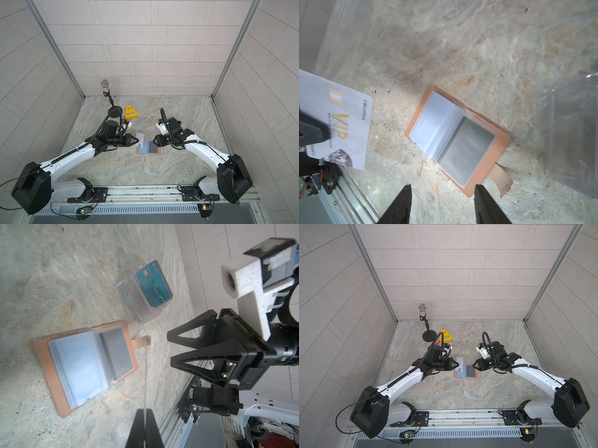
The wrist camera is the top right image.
(1) Depth to the tan-pink card holder @ (501, 139), please.
[a] 185mm [b] 1320mm [c] 686mm [d] 356mm
Solution: [a]
(2) Depth to the white credit card @ (335, 120), please.
[a] 61mm [b] 119mm [c] 461mm [d] 234mm
Solution: [b]
(3) Depth to the point at (500, 26), please.
[a] 432mm [b] 103mm [c] 211mm
Solution: [c]
(4) Depth to the point at (383, 103), please.
[a] 211mm [b] 296mm
Solution: [b]
(5) Depth to the point at (577, 196), please.
[a] 216mm [b] 150mm [c] 311mm
Solution: [b]
(6) Depth to the point at (338, 95), please.
[a] 53mm [b] 111mm
Solution: [b]
